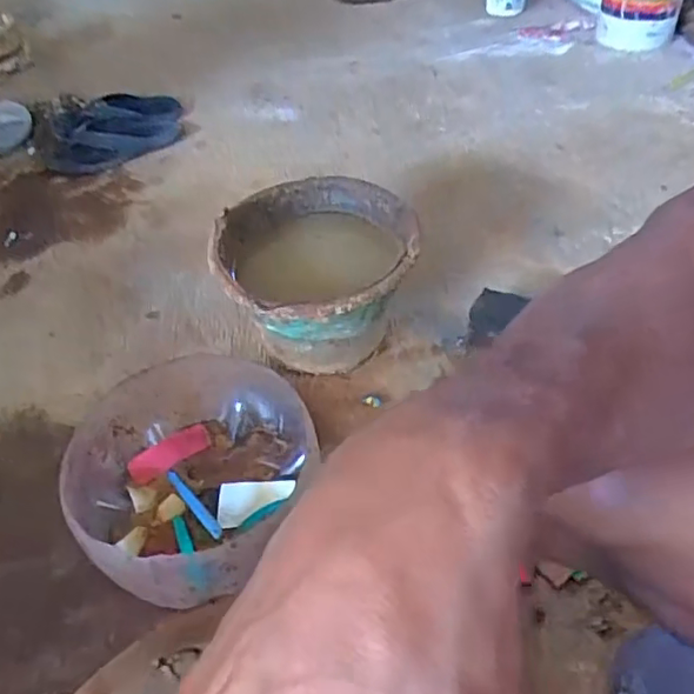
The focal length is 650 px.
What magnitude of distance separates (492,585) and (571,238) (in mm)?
955

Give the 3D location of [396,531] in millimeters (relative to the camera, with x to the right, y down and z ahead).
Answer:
(12, 43, 153)

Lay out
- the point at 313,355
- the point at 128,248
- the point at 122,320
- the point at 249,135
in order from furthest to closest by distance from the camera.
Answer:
the point at 249,135, the point at 128,248, the point at 122,320, the point at 313,355

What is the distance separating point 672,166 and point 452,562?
115.3 cm

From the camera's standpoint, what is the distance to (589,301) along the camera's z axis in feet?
0.801

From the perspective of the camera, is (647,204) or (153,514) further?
(647,204)

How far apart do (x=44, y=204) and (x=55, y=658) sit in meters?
0.992

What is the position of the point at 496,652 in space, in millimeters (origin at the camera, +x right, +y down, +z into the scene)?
(35, 70, 150)

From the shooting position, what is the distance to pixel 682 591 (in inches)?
12.98

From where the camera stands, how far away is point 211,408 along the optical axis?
2.528 ft

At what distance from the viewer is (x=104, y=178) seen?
1234 millimetres

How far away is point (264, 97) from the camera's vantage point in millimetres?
1436

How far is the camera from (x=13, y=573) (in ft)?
2.206

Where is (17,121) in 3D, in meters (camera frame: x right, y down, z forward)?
(-0.674, -0.460, 1.331)

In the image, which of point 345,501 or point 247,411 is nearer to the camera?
point 345,501

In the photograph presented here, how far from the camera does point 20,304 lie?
99.0cm

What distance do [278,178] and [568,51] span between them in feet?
2.542

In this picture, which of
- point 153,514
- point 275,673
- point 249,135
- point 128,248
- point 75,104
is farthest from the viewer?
point 75,104

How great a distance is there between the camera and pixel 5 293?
994mm

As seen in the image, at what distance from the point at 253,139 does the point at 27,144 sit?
49.8 centimetres

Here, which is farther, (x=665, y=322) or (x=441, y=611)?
(x=665, y=322)

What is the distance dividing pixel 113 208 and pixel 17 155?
0.352m

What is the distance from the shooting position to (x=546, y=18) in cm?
154.9
